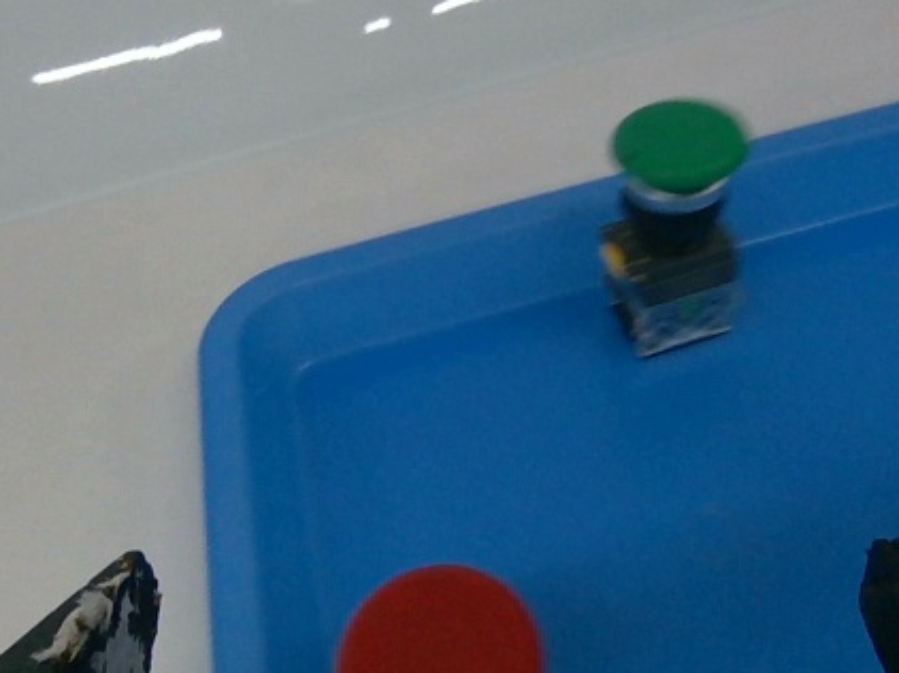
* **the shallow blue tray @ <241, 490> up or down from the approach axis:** down
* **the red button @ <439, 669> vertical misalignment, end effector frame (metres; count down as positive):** 0.063
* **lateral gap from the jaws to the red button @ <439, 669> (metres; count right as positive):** -0.008
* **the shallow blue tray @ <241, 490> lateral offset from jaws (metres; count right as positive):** -0.067
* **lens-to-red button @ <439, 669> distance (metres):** 0.168
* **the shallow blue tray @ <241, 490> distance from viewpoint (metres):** 0.260
